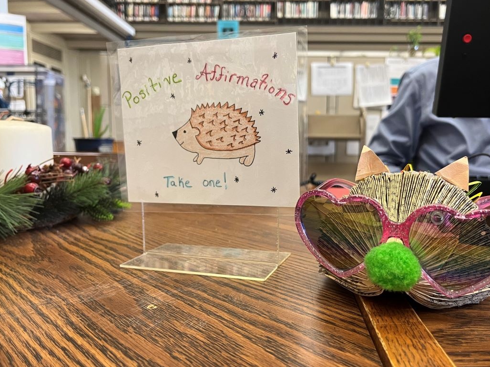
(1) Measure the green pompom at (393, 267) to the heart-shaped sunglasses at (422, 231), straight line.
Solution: roughly 3.1cm
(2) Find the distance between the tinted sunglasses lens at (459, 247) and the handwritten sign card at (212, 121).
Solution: roughly 21.1cm
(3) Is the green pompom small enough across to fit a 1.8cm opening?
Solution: no
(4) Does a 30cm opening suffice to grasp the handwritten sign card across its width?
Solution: yes
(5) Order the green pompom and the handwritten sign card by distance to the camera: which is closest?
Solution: the green pompom
